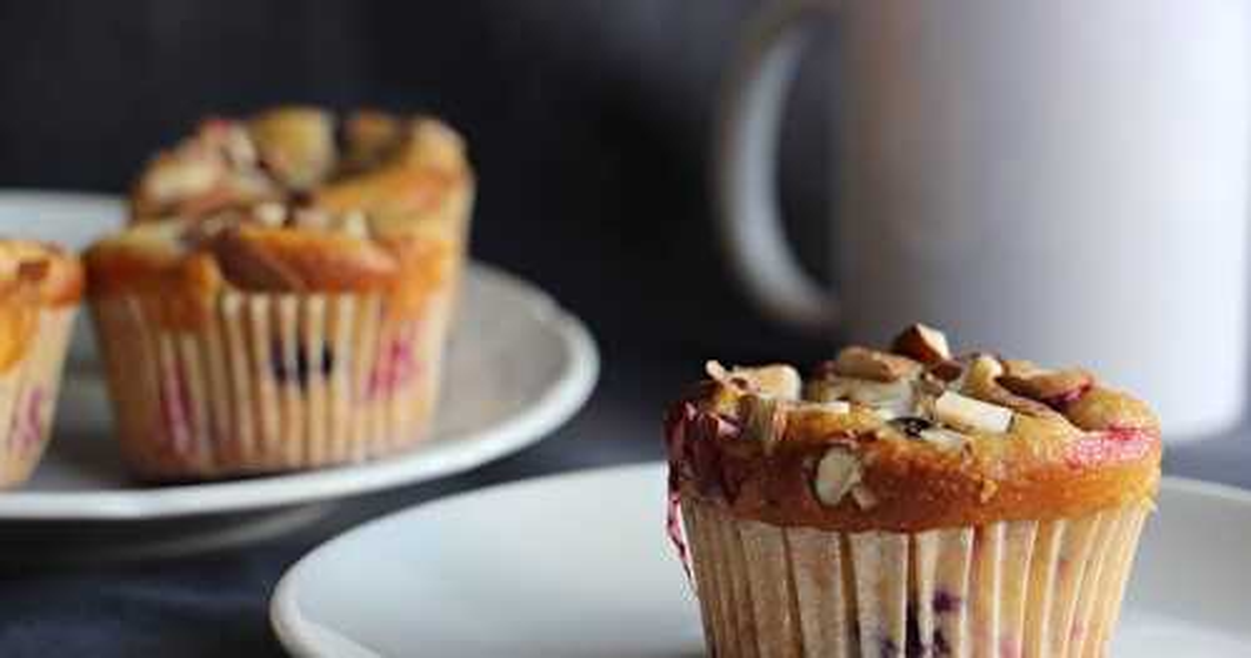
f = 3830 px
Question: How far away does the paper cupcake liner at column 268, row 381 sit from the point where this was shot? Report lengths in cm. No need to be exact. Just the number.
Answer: 71

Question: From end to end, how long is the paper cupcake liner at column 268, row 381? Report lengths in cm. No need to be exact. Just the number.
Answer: 6

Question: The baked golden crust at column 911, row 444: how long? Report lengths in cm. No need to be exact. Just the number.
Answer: 7

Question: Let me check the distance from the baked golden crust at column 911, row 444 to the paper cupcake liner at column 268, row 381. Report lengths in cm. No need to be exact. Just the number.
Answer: 19

